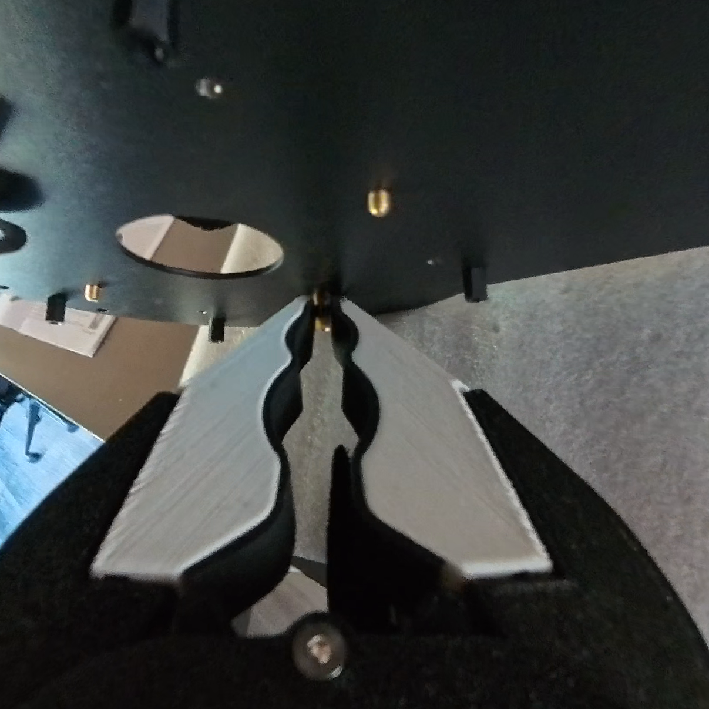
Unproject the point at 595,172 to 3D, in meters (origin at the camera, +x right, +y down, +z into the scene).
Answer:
(0.041, -0.032, 0.085)

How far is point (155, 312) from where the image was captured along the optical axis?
0.170m

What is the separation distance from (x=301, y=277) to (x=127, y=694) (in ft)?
0.341

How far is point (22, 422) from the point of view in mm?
3151

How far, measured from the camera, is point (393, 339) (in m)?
0.112

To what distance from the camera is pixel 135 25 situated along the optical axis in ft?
0.142

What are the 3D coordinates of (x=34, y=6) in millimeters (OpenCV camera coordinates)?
(-35, -37, 48)

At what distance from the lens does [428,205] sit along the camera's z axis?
94 millimetres

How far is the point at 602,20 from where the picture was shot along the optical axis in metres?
0.054

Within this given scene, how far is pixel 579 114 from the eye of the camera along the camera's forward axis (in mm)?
70

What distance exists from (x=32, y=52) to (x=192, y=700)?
7.5cm

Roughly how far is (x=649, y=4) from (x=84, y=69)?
2.58 inches

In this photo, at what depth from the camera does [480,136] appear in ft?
0.241

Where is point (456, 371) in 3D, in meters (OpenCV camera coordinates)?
(0.030, 0.005, 0.144)

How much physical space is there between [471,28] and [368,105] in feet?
0.054

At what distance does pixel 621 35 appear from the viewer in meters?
0.056
